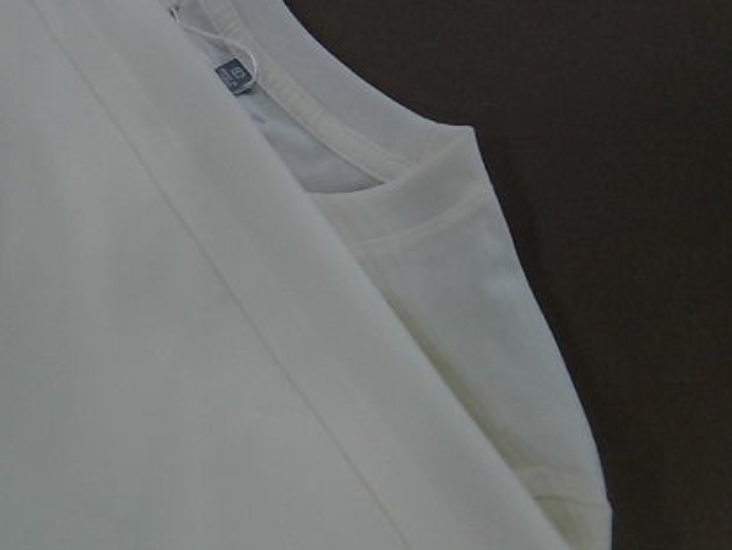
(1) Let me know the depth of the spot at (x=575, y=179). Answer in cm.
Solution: 29.3 cm
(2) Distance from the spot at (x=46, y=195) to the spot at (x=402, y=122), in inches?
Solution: 6.0 in
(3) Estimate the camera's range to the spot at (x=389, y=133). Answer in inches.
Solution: 12.1 in
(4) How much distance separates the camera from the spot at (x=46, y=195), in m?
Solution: 0.334 m
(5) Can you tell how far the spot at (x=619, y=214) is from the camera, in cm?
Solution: 29.0 cm
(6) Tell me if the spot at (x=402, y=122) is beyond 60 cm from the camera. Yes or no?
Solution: No
